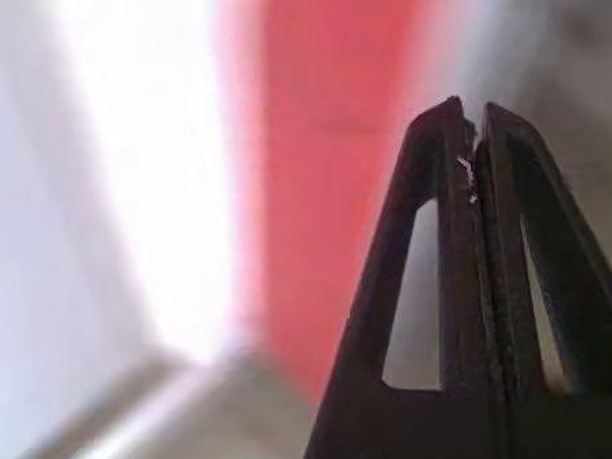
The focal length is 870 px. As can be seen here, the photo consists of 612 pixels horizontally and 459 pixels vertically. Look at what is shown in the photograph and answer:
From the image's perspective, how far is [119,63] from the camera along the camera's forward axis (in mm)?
542

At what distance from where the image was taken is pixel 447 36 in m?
0.396

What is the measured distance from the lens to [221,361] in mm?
1213

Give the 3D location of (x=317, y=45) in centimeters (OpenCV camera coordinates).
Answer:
(0.7, -10.5, 48.8)

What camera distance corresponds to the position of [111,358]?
871mm

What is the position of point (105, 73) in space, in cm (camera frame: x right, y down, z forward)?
(-12.3, -9.8, 54.7)

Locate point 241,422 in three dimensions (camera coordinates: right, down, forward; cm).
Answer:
(-8.4, 26.3, 122.8)

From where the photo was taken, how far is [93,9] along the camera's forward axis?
19.54 inches

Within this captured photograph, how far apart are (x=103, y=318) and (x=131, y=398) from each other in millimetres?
223

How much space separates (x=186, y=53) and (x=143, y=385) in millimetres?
523

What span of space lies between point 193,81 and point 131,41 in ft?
0.233

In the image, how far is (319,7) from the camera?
0.457 m

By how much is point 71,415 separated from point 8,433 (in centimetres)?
9.0

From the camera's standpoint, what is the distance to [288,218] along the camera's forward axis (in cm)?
72.0

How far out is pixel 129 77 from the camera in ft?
1.832

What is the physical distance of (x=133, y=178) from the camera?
0.654 metres
